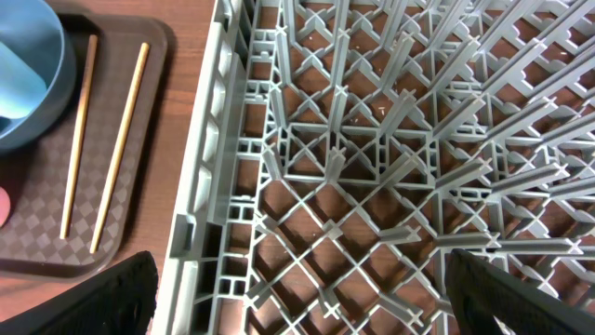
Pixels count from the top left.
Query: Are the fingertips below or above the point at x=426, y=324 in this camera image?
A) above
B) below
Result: A) above
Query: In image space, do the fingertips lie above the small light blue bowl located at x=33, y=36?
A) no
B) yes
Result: A) no
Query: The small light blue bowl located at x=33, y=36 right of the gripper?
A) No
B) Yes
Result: A) No
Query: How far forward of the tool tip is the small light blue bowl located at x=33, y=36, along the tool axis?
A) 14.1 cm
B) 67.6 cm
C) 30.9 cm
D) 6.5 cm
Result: C) 30.9 cm
